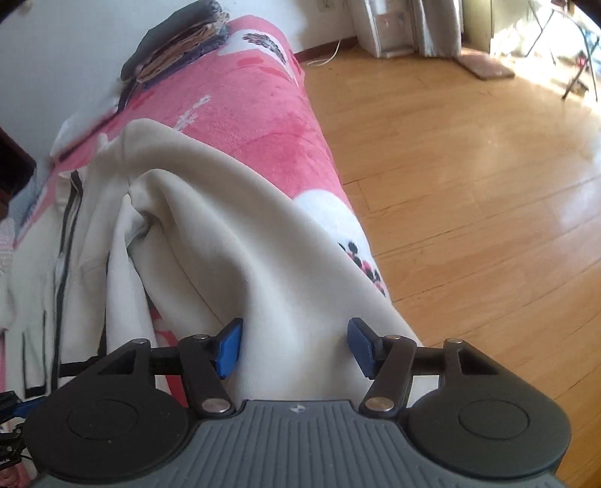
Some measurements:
How far is the wooden floor at x=469, y=195 from where the picture was taken? Report lengths in millimetres. A rough figure will do. Number only. -> 704
Camera-to-pixel x=444, y=111 range? Report lengths in millimetres. A rough figure will do. Number only. -> 858
Compare the depth of pixel x=253, y=372 and pixel x=247, y=23; which is closer to the camera? -> pixel x=253, y=372
I'm wondering how far the wooden floor at x=469, y=195 is from pixel x=407, y=32. Report lengths in millimetres. A rough figure will do. Number only. -> 986
How far does pixel x=437, y=175 lie from the point of view of this shot? Report lengths in millimetres. A rough figure will do. Number only. -> 767
From this vantage point, how far off is pixel x=443, y=423? Report lengths in millimetres. A rough figure will do. Number only. -> 46
